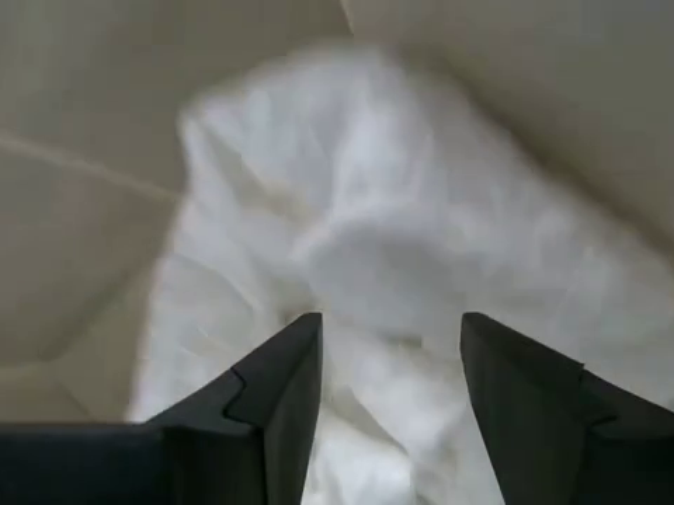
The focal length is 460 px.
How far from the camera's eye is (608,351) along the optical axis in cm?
22.6

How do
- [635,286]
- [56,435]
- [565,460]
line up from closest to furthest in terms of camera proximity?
[56,435] < [565,460] < [635,286]

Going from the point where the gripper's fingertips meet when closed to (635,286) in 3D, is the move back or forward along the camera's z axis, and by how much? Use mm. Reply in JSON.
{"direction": "forward", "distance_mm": 104}

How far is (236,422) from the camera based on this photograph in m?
0.058

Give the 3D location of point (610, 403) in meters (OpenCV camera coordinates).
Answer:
(0.039, 0.021, 0.062)

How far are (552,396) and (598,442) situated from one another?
1.1cm

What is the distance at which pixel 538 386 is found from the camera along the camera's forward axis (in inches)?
2.70

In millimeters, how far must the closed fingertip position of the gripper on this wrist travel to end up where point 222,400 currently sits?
54

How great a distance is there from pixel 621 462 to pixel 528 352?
0.029 meters

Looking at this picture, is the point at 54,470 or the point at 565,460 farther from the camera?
the point at 565,460

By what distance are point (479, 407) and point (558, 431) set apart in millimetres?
30

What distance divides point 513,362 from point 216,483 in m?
0.053

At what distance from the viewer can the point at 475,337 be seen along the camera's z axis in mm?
94

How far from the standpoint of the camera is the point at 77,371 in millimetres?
287

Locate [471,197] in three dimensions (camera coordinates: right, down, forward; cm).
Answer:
(6.7, -2.8, 22.4)

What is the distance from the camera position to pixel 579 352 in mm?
227

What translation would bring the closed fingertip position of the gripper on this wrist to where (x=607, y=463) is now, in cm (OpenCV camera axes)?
(1.8, 0.6, -5.5)

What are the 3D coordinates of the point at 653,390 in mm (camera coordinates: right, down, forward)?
(159, 69, 218)

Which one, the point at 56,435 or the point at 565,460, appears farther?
the point at 565,460

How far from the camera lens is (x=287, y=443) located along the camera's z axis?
7.1cm

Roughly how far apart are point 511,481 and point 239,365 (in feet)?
0.173

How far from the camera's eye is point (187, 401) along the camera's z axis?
6.5 cm

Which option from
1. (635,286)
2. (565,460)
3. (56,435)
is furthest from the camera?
(635,286)

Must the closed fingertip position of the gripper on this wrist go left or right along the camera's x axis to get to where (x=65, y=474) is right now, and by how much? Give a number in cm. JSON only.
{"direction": "left", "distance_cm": 3.6}

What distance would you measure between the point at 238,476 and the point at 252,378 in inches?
0.85

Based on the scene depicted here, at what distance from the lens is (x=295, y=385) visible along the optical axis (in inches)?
2.96
